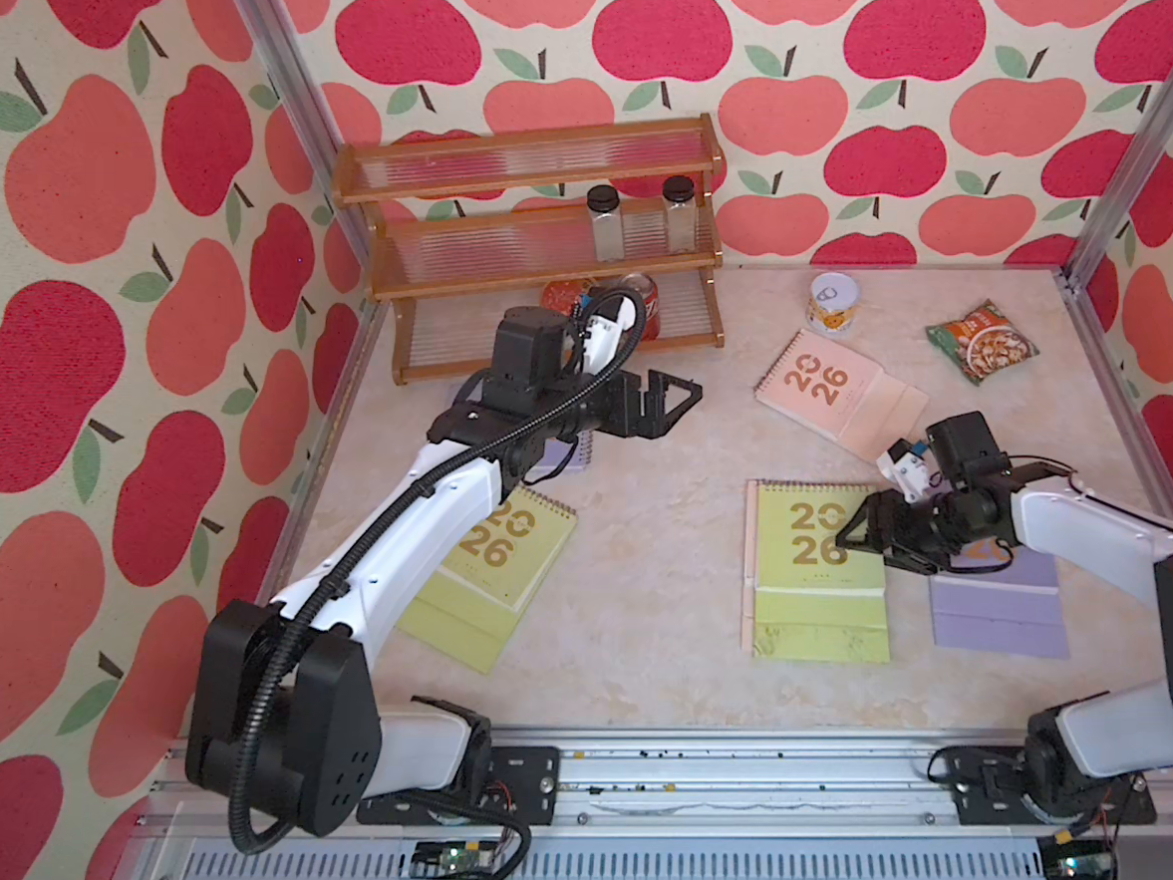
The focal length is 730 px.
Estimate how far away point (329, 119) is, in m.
1.043
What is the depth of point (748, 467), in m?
0.997
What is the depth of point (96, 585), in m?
0.683
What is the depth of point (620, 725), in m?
0.795
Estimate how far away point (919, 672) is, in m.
0.832
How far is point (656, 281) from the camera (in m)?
1.060
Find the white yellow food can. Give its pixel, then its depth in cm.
(833, 296), 111.3 cm
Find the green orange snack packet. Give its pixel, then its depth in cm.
(983, 343), 109.3 cm
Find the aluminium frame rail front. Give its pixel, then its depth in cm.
(639, 792), 76.5 cm
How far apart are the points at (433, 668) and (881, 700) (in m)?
0.505
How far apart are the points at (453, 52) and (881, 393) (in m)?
0.759
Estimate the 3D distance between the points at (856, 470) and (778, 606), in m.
0.237
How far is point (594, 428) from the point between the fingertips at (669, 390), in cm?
11.9
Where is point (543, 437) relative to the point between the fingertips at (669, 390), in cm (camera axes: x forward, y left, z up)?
-17.0, 10.6, -2.9
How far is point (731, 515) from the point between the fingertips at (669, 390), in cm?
23.6
